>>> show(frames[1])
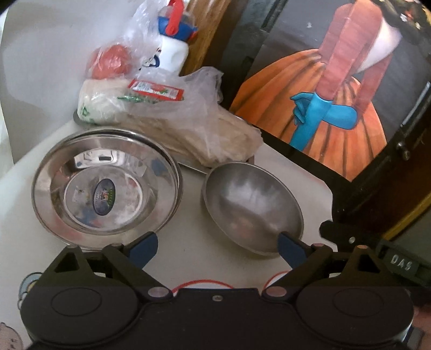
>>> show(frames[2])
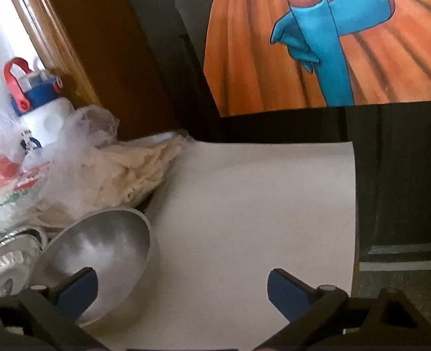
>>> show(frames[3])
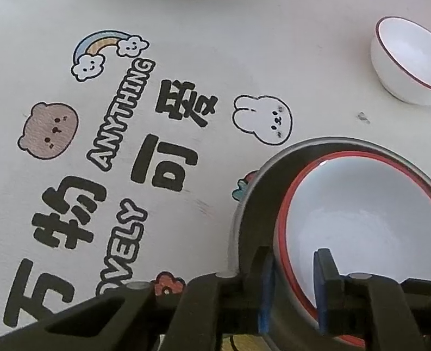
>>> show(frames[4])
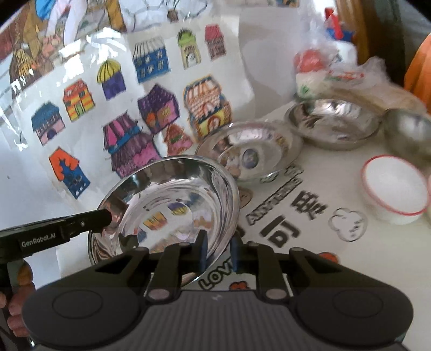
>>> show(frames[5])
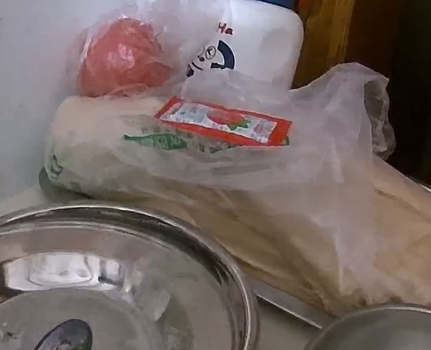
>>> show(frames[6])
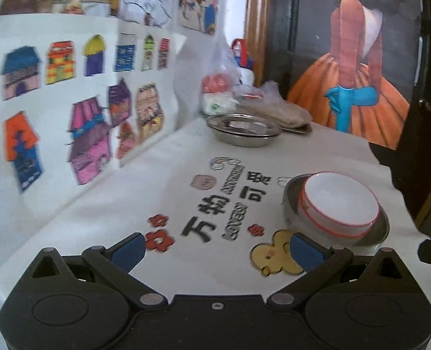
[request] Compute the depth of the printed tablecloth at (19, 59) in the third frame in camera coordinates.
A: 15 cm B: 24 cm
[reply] B
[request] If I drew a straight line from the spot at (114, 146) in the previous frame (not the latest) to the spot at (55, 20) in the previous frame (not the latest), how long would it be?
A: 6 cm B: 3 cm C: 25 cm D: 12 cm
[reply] D
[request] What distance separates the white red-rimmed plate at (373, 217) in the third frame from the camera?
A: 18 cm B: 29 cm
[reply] A
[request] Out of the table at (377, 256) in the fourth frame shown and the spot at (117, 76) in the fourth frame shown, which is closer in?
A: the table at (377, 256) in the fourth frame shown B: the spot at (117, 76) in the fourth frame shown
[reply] A
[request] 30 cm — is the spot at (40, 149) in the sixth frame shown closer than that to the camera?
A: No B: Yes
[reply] B
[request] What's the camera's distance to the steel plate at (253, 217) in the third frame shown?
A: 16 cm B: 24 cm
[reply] A
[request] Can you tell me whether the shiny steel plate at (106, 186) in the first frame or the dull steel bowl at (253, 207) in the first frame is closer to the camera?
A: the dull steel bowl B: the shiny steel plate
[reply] B
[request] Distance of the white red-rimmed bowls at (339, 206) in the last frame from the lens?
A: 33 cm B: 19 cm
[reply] B
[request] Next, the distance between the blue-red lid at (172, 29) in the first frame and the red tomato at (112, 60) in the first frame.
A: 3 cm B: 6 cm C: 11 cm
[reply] C
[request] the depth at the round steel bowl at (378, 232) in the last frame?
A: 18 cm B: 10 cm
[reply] A
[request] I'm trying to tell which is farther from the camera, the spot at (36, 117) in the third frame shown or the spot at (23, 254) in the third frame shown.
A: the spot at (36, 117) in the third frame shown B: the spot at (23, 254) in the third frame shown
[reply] A
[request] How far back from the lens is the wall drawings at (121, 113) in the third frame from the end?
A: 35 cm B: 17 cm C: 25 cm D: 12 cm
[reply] C
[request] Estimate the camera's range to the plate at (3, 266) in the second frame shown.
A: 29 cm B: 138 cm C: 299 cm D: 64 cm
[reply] A
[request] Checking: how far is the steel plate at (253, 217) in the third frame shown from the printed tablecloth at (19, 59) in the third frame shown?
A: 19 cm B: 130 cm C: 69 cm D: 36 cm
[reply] A
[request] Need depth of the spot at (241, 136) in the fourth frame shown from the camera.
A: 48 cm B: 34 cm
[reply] B
